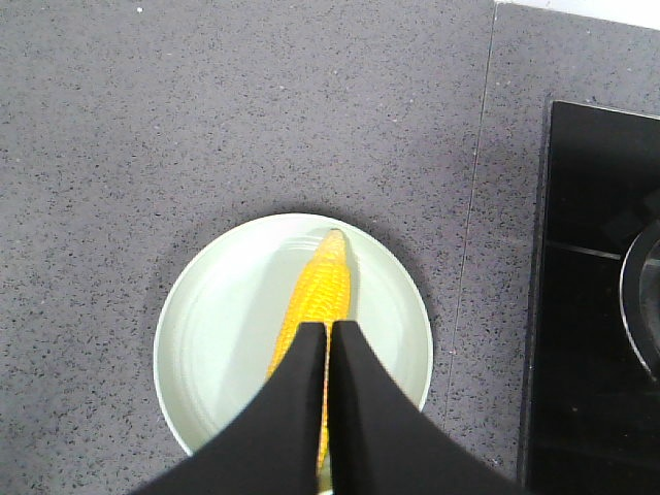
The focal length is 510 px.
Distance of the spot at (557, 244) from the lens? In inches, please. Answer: approximately 16.2 in
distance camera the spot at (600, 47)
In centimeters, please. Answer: approximately 48.4 cm
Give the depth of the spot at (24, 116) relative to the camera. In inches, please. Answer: approximately 17.7 in
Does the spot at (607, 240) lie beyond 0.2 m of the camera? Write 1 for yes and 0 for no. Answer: 1
